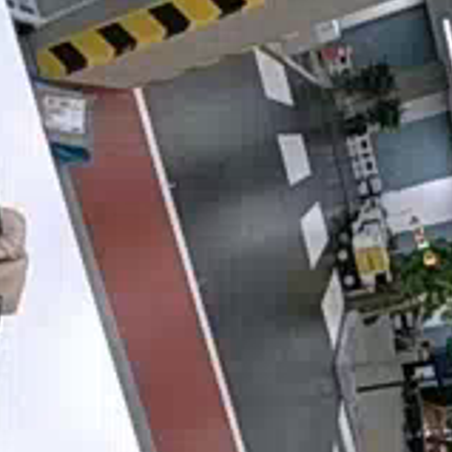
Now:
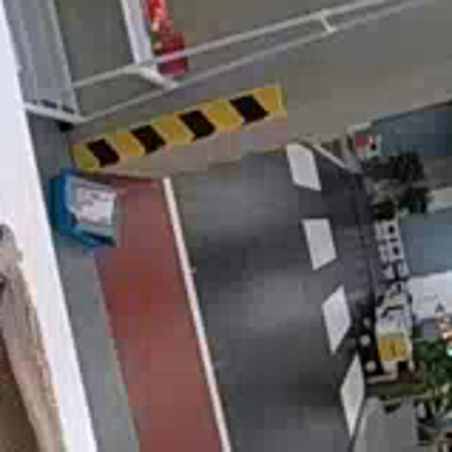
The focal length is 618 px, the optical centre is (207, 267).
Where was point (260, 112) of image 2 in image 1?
[237, 1]
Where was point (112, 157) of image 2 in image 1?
[79, 61]
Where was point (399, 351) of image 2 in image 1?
[376, 263]
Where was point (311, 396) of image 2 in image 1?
[294, 313]
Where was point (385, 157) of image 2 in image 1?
[355, 70]
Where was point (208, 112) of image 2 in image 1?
[181, 4]
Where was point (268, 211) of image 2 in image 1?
[242, 127]
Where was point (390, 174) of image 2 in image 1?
[361, 87]
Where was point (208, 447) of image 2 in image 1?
[199, 364]
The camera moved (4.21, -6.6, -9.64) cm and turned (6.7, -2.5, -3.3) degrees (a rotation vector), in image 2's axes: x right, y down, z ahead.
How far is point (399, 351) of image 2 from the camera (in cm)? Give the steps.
In image 1: (376, 263)
Lens distortion: small
Corrected for the turn = (376, 263) rotated by (-6.7, 2.5, 3.3) degrees = (405, 347)
Disparity in x = 405 - 399 = 6 px, too small to triangulate
Depth ≈ 841.6 cm
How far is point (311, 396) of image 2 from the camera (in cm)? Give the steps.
In image 1: (294, 313)
Lens distortion: small
Corrected for the turn = (294, 313) rotated by (-6.7, 2.5, 3.3) degrees = (318, 393)
Disparity in x = 318 - 311 = 7 px, too small to triangulate
Depth ≈ 523.9 cm
